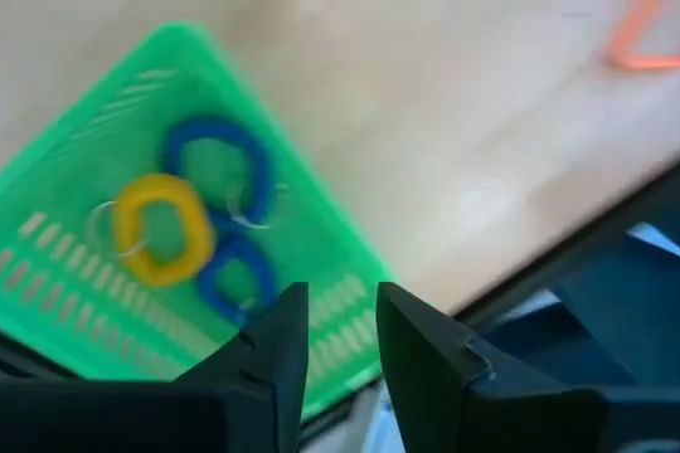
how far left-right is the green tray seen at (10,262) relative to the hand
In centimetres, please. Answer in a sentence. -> In the left-right direction, the green tray seen at (10,262) is displaced from the claw by 11.6 centimetres left.
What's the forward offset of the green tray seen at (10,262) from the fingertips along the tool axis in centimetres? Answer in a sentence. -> Projected onto the approach axis, the distance from the fingertips to the green tray seen at (10,262) comes to 3.6 centimetres.
